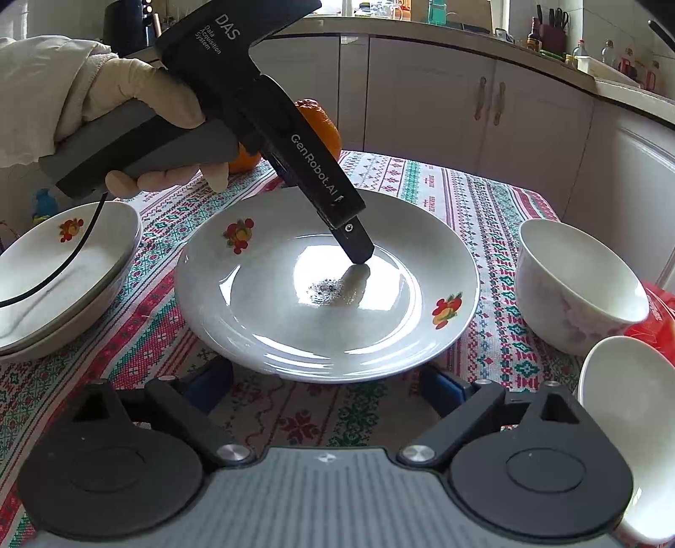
What's the depth of the spot at pixel 442,95 in this frame? No need to be exact. Answer: ~0.77 m
How far is the spot at pixel 501,74 to the spot at pixel 248,290? No need to be exact. Answer: ~0.98 m
Let me know the depth of the spot at pixel 198,151. No need to be exact. Answer: ~0.16 m
Which one is more in the foreground, the spot at pixel 248,290 or the spot at pixel 375,66? Answer: the spot at pixel 248,290
